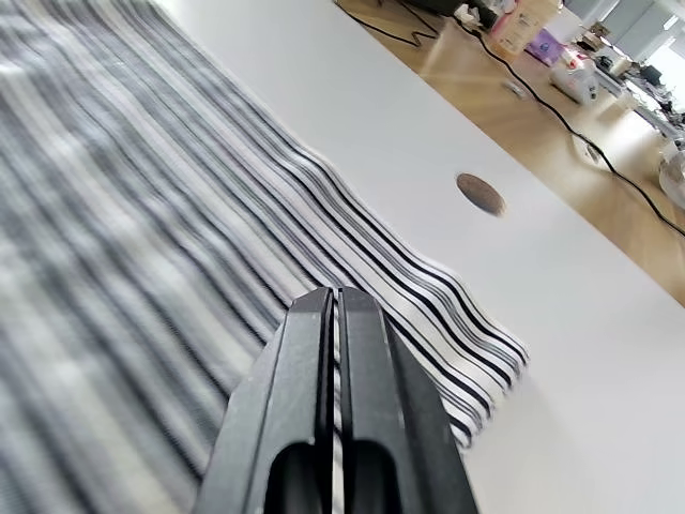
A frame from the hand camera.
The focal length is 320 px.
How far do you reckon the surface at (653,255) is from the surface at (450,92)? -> about 31.7 centimetres
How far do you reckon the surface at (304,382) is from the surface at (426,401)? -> about 2.3 centimetres
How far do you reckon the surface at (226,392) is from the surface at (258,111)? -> about 18.8 centimetres
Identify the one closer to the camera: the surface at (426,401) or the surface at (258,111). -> the surface at (426,401)
